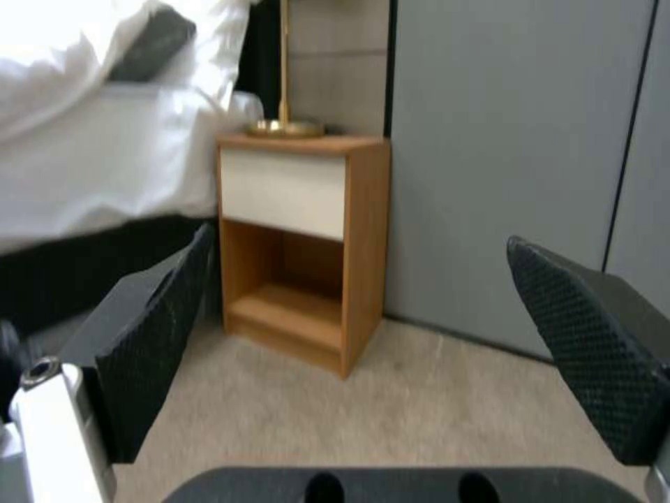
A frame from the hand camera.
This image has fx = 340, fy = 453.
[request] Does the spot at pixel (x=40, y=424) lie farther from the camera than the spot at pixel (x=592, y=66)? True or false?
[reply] false
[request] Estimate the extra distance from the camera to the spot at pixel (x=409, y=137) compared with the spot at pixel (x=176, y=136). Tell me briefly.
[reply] Approximately 17.6cm.
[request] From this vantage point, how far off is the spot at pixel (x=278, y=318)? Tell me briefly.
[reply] Roughly 90.3cm.
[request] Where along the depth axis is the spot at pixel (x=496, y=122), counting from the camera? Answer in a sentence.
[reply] It's 81.9cm away.
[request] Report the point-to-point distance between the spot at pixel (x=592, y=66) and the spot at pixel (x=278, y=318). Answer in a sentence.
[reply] That's roughly 83.9cm.
